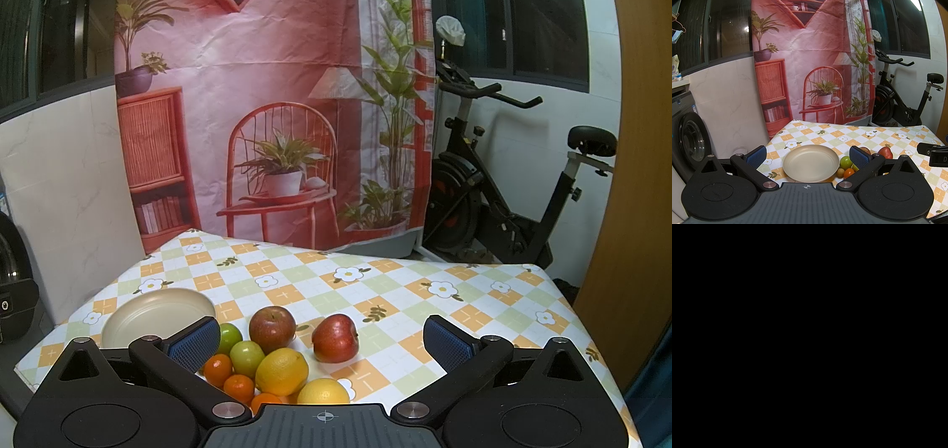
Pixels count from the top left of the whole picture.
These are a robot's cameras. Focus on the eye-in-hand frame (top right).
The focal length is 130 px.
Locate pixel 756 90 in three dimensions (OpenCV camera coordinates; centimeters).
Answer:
(-47.4, -24.1, 111.8)

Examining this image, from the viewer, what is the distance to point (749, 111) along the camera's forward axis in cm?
114.8

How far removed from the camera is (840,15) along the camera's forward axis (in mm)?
898

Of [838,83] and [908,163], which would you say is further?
[838,83]

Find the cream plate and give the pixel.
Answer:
[791,165]

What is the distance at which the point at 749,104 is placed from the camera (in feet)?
3.71

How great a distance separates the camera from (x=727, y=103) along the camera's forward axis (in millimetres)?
1038

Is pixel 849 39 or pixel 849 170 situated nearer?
pixel 849 170

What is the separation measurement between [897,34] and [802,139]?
1.88 metres

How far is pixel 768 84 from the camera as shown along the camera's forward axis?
0.86 m

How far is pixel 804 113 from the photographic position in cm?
108.3

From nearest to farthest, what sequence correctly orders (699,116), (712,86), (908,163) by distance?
1. (908,163)
2. (699,116)
3. (712,86)

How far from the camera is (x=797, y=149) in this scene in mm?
499

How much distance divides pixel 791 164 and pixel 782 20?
0.94 metres

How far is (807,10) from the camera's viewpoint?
2.563 ft

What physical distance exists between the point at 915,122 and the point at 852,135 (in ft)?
3.36

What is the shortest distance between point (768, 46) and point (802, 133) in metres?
0.64

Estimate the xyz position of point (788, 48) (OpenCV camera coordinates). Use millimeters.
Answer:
(-139, -499, 841)
